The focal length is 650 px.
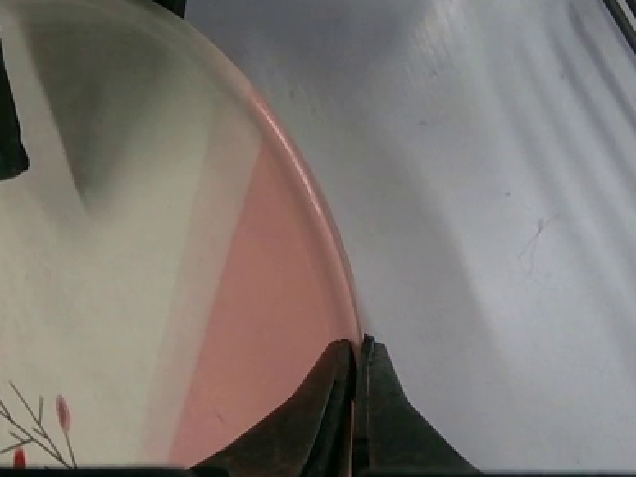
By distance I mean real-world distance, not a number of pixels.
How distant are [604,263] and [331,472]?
0.569ft

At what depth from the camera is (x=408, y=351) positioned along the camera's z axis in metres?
0.24

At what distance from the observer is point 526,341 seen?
0.757 ft

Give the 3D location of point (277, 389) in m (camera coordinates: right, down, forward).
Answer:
(-0.010, 0.038, 0.162)

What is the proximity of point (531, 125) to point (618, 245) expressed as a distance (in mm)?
53

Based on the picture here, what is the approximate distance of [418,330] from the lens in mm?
235

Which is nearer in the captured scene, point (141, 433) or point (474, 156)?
point (141, 433)

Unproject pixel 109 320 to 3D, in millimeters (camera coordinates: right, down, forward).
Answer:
(-60, 24, 190)

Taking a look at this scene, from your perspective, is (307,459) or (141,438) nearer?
(307,459)

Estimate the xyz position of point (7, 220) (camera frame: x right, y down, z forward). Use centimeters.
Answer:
(-9.3, -0.5, 20.4)

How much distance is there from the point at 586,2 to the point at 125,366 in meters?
0.19

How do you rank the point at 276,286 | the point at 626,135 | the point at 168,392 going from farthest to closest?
the point at 626,135, the point at 168,392, the point at 276,286

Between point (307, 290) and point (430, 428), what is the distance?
0.218 ft

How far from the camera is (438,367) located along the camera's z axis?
9.28 inches

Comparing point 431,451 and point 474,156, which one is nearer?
point 431,451

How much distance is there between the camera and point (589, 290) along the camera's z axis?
226mm

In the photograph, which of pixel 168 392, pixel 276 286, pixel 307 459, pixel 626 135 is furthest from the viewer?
pixel 626 135

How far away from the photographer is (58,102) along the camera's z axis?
0.615 ft

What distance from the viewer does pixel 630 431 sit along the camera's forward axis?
229 mm

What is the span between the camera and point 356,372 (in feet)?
0.40

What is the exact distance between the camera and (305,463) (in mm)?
79

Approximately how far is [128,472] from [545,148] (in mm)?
214

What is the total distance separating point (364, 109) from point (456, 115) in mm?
32
